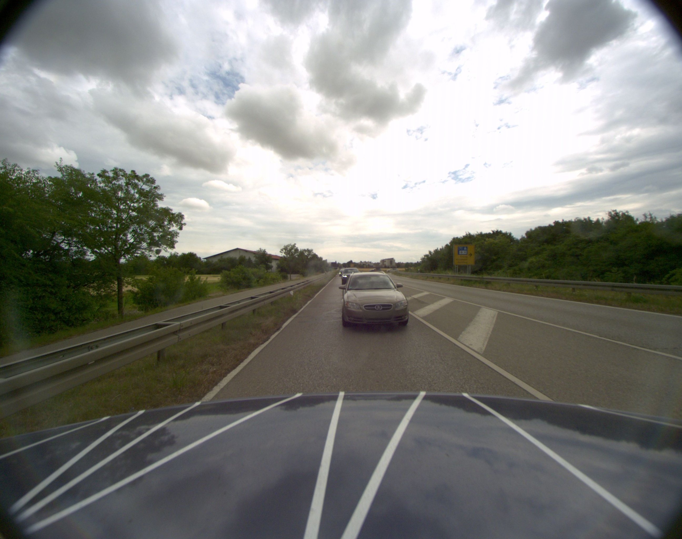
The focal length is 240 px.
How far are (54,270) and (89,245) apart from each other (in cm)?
120

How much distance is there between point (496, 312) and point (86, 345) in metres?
11.9

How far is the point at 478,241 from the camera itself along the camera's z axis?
112ft

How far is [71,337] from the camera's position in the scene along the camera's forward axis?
6.40 m

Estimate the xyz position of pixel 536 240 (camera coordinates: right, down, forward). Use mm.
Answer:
(21852, -3590, 26941)

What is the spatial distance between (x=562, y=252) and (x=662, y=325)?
19.6m

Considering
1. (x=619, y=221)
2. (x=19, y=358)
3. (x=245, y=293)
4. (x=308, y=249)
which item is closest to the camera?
(x=19, y=358)

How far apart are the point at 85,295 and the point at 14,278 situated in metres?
2.73

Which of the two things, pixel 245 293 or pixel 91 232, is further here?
pixel 245 293

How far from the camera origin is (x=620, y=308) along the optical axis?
25.9 ft

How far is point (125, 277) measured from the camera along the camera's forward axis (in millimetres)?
9812

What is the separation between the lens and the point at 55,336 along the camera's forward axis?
6894 mm

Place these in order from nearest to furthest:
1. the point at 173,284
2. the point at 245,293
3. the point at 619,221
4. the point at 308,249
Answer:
the point at 173,284 → the point at 245,293 → the point at 619,221 → the point at 308,249

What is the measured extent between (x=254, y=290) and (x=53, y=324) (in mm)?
14670

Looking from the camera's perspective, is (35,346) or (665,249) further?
(665,249)

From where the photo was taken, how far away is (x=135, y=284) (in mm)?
10818

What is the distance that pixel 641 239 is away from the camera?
51.7 ft

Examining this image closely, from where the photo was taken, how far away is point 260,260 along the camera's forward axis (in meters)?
79.3

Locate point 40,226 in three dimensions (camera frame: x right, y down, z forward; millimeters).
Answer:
(-6573, -995, 5209)

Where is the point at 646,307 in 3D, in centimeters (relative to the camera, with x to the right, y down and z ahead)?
(971, 111, 765)

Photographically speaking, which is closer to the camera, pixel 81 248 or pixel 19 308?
pixel 19 308

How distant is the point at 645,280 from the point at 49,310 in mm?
29335

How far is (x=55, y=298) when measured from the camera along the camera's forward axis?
6.98 meters
